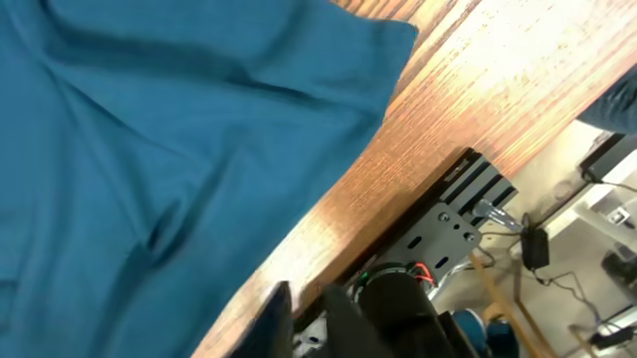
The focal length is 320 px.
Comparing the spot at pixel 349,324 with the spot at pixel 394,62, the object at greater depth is the spot at pixel 394,62.
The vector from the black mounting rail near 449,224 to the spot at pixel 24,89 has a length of 13.8 in.
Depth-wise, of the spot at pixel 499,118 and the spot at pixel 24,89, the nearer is the spot at pixel 24,89.
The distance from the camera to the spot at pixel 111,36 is 8.8 in.
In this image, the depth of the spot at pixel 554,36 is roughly 10.1 in.
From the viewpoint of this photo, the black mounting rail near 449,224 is 11.4 in away.
